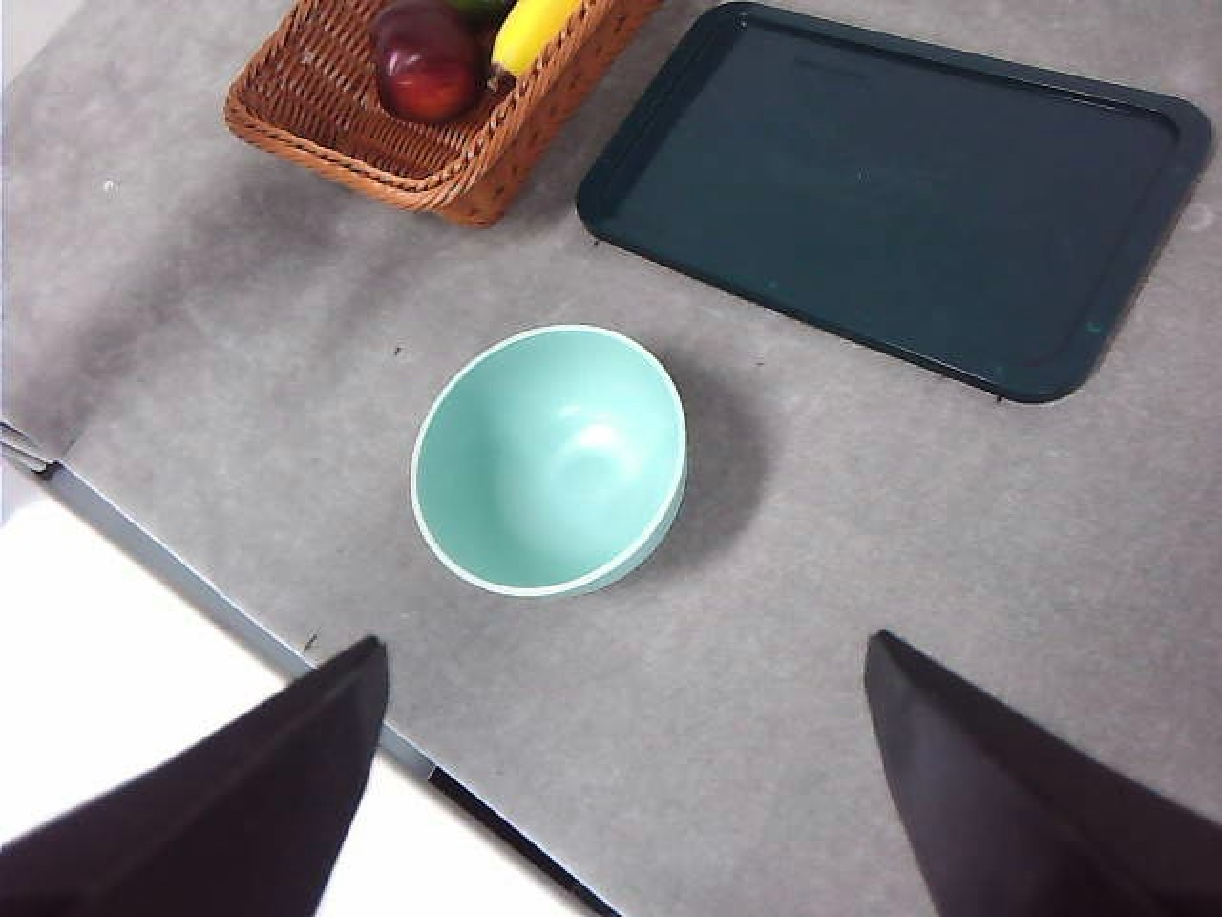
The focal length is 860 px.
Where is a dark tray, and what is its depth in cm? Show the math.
Pixel: (898, 191)
Endpoints: (653, 80), (1149, 271)
Span in the image = sqrt((1149 - 653)^2 + (271 - 80)^2) = 532 px
Real span ≈ 26.9 cm
Depth = focal length * real span / span in the image = 860 * 26.9 / 532 = 43.5 cm
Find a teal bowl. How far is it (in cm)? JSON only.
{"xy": [550, 461], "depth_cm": 39.4}
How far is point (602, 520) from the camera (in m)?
0.378
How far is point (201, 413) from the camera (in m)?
0.487
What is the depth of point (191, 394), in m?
0.495
